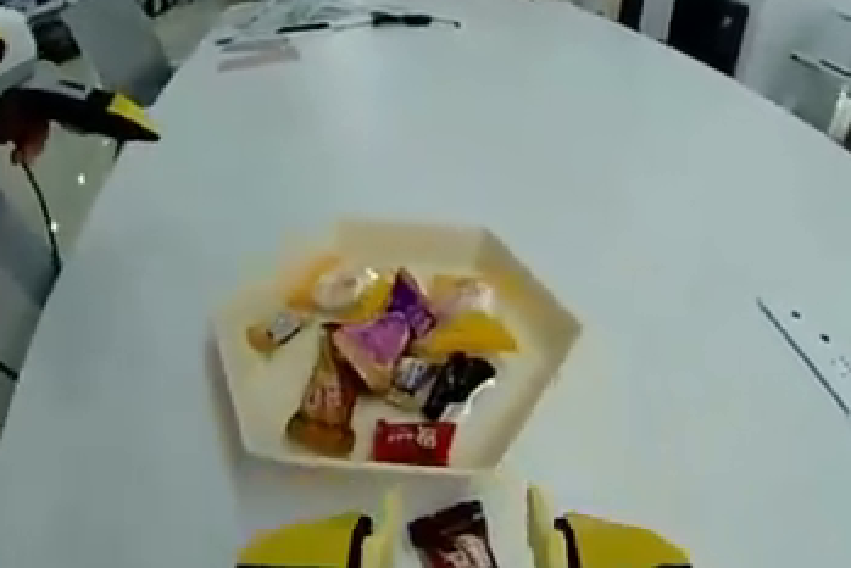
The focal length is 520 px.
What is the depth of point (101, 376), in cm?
27.5
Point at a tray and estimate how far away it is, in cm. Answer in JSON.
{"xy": [267, 381], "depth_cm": 28.5}
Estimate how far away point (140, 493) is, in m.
0.222
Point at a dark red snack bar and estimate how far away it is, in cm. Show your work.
Location: (418, 442)
Edges: (374, 441), (450, 444)
Apparent size = √((450 − 374)² + (444 − 441)²) = 76 px
Real size ≈ 3.8 cm
Distance from the camera = focal length × real size / apparent size = 520 × 3.8 / 76 = 26.0 cm
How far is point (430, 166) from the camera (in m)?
0.512
